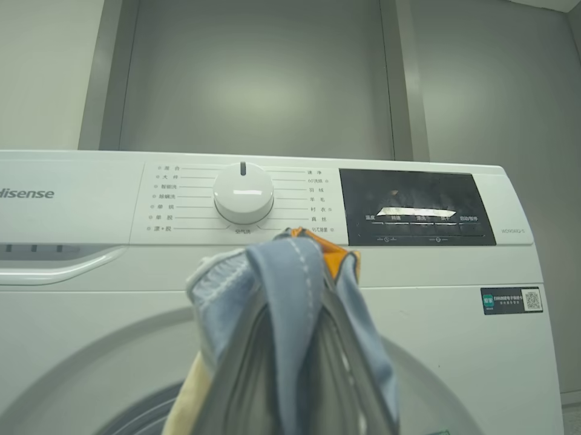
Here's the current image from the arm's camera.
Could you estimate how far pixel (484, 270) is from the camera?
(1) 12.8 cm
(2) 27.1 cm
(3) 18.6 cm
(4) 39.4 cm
(2)
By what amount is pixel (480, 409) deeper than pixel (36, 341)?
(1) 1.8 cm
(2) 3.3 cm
(2)
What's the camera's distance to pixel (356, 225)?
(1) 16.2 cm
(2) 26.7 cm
(2)
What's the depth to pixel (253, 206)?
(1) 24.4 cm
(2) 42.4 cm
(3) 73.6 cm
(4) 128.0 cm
(1)
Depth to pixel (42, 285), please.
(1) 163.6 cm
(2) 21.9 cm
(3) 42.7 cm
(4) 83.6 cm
(2)
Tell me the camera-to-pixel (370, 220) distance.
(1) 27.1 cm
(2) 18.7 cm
(1)
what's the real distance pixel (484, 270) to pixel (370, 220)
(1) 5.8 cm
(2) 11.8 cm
(2)
